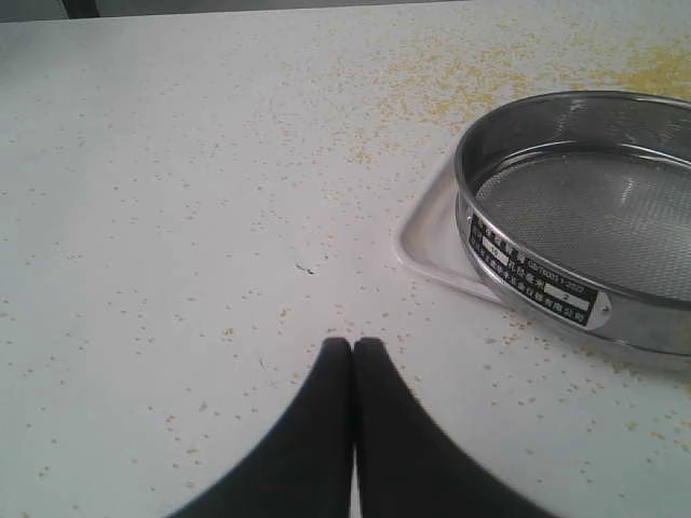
| point [638, 114] camera distance (cm) | 36.2 |
| farther of point [207, 167] and point [102, 106] | point [102, 106] |
| how much farther point [98, 375] is than point [173, 469] (cm) | 3.9 |
| point [551, 95] z distance from camera (cm) | 36.5 |
| true distance point [102, 106] to point [98, 375] (cm) | 30.6 |
| point [547, 195] depth estimate (cm) | 35.7 |
| Distance (point [551, 95], point [173, 469]) (cm) | 32.1 |
